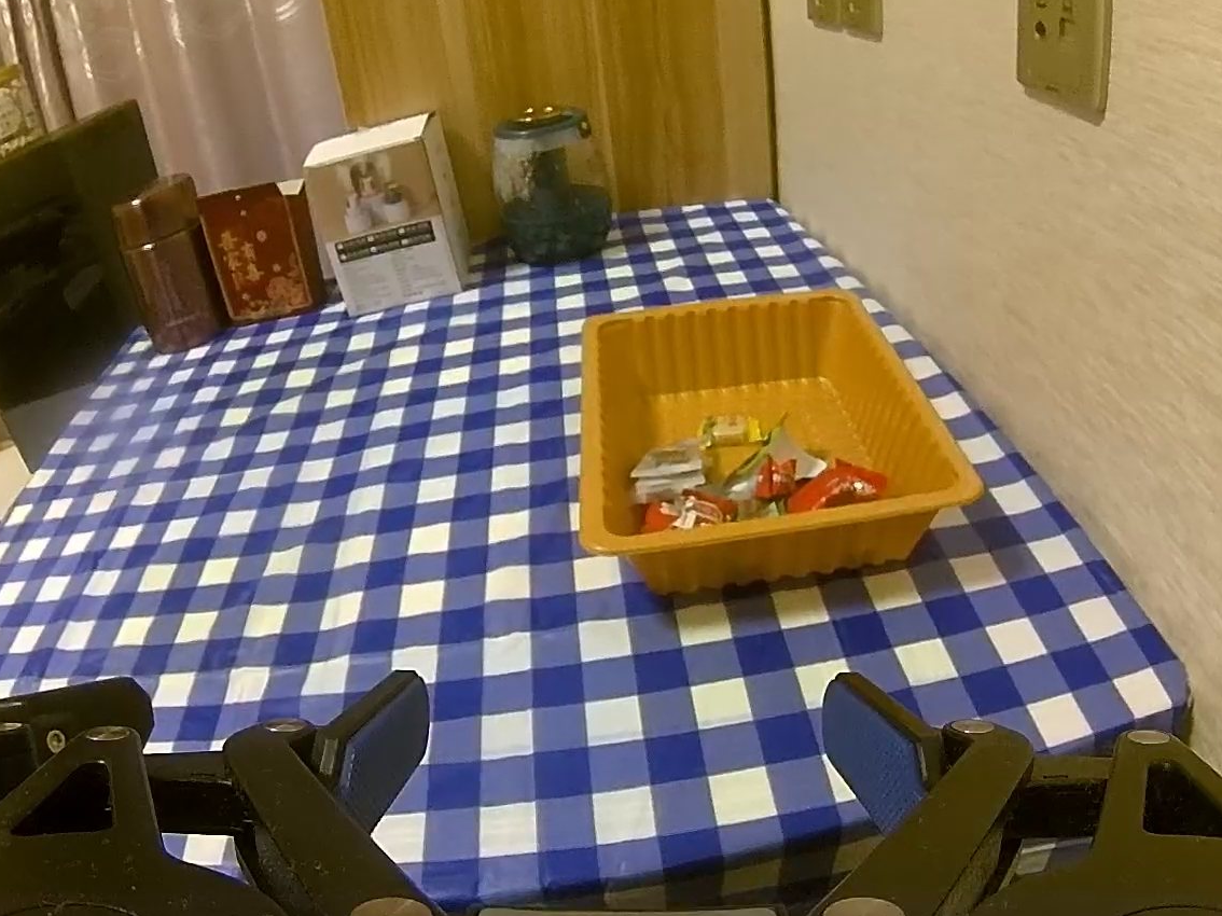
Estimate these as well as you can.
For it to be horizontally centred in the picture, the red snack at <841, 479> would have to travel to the left.
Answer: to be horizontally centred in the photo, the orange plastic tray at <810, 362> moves left.
